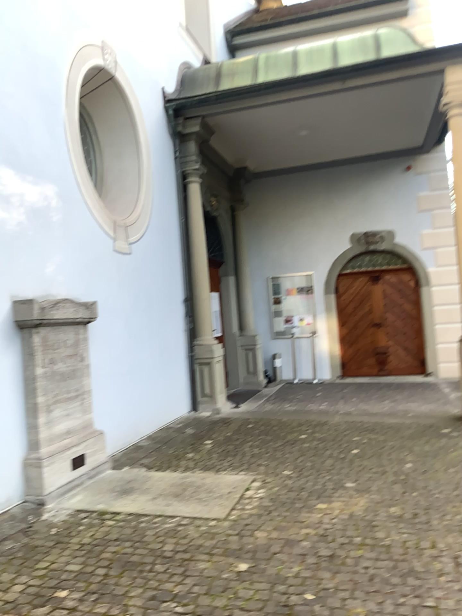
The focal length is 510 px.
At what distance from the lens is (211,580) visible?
8.62 ft

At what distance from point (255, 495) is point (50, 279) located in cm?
242

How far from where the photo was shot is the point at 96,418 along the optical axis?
4.51 m

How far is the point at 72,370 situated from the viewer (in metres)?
4.31

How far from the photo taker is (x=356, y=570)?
2650 mm

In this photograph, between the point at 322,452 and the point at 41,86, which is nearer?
the point at 41,86

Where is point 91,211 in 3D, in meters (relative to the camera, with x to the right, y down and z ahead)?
(-1.32, -0.86, 4.89)

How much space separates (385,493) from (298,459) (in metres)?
1.06

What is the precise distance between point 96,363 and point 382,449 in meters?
2.81

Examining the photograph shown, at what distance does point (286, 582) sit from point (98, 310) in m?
3.09

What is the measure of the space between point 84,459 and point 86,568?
1.36 m

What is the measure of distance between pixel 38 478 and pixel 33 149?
8.68 ft

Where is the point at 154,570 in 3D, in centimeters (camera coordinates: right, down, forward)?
(-42, 148, 281)

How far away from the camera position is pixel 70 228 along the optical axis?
4.62 meters

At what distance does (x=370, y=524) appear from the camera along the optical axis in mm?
3230

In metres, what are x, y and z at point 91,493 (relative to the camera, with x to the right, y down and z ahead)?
(-1.11, 1.54, 4.11)

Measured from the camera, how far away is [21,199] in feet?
13.4

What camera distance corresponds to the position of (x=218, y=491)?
13.2 ft

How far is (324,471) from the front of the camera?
4324 millimetres
